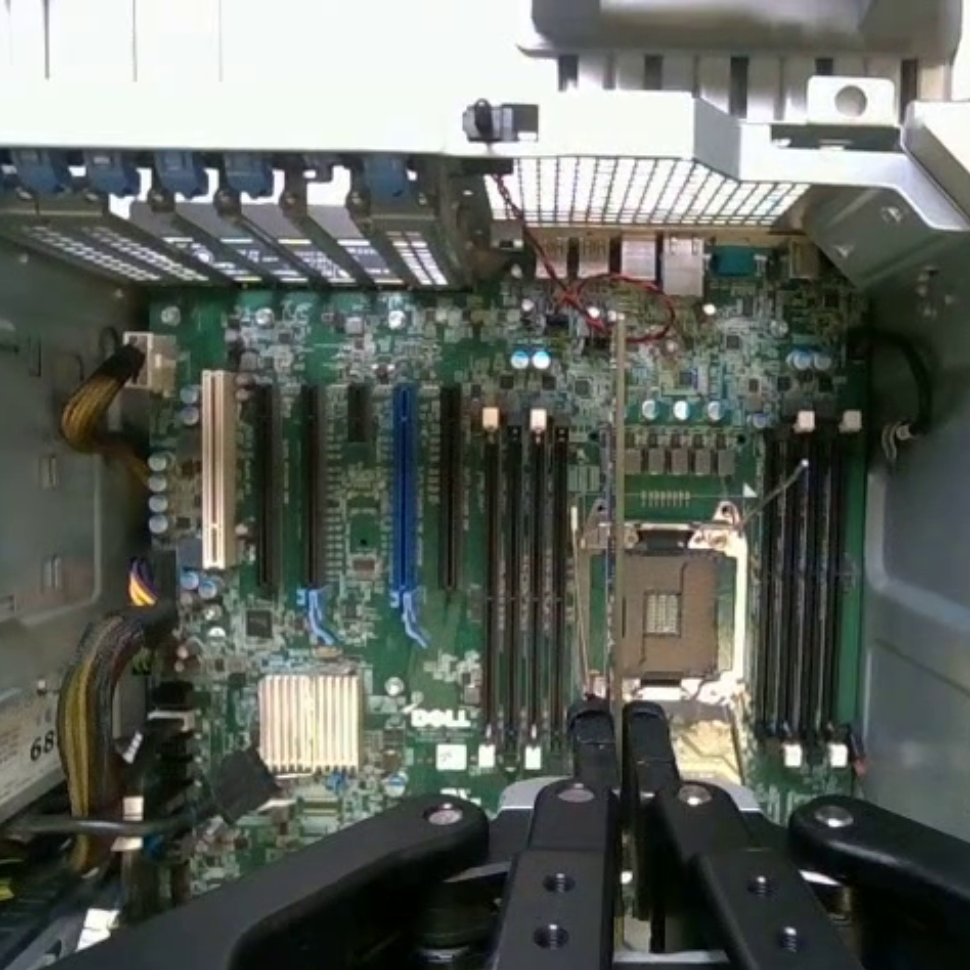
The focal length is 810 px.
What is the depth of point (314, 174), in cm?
24.6
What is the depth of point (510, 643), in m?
0.364
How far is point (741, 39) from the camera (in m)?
0.367
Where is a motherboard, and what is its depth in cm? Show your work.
Position in the image: (449, 516)
Opposite edges: (178, 593), (860, 539)
Apparent span = sqrt((860 - 178)**2 + (593 - 539)**2) = 684 px
Actual span ~ 30.7 cm
Depth = focal length * actual span / apparent span = 810 * 30.7 / 684 = 36.4 cm
